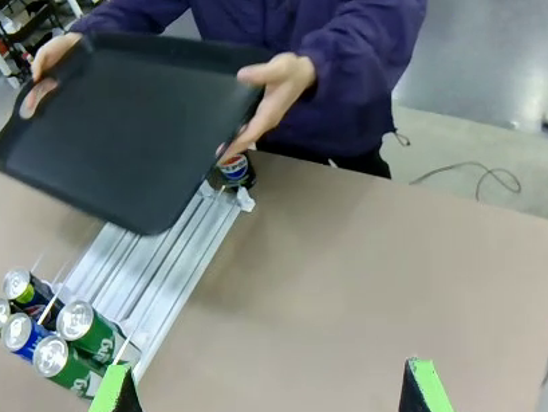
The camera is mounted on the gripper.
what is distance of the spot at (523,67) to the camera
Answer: From the lens, the spot at (523,67) is about 204.2 cm away.
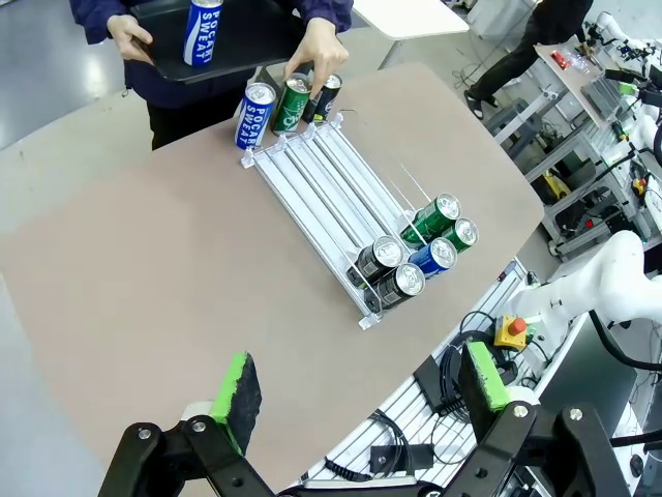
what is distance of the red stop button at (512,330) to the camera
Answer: From the lens, the red stop button at (512,330) is about 83.8 cm away.
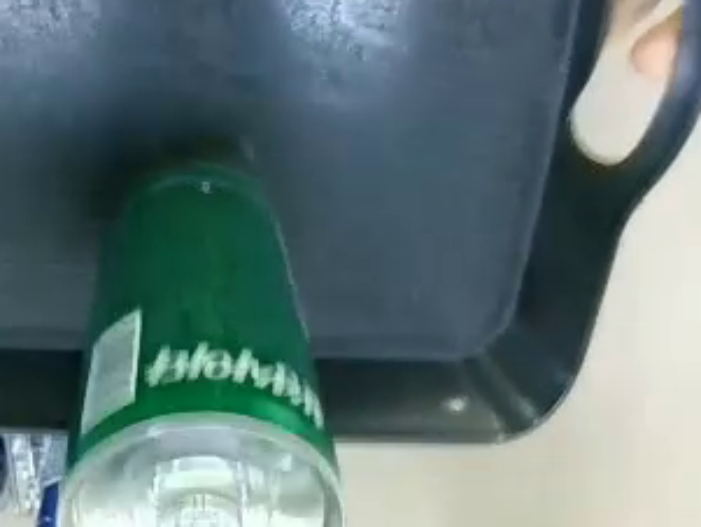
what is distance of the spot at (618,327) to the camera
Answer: From the lens, the spot at (618,327) is about 51.2 cm away.
